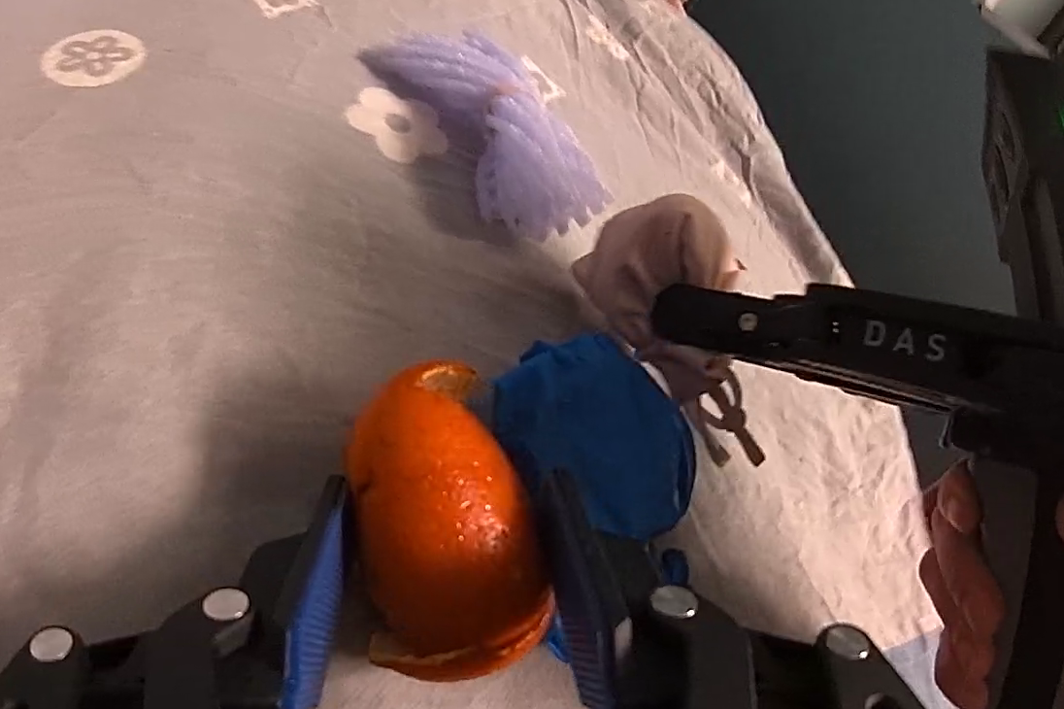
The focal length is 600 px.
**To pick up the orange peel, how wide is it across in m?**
0.033m

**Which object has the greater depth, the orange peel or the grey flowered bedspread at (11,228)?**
the grey flowered bedspread

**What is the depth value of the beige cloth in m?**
0.182m

